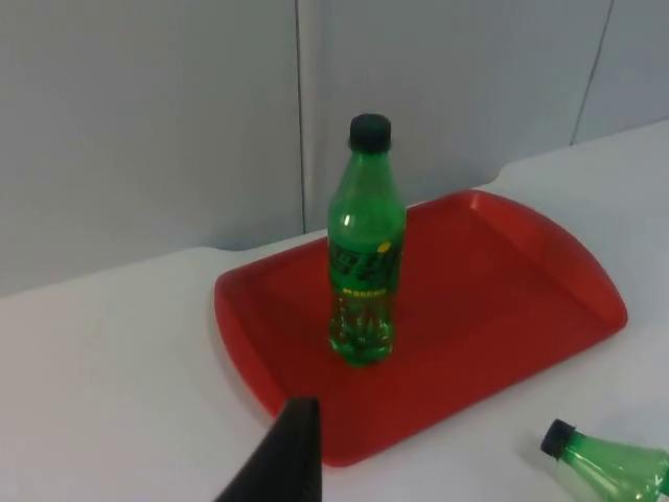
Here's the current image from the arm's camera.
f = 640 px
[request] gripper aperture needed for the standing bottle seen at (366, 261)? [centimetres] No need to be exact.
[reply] 6
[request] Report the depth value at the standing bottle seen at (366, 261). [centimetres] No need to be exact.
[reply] 50
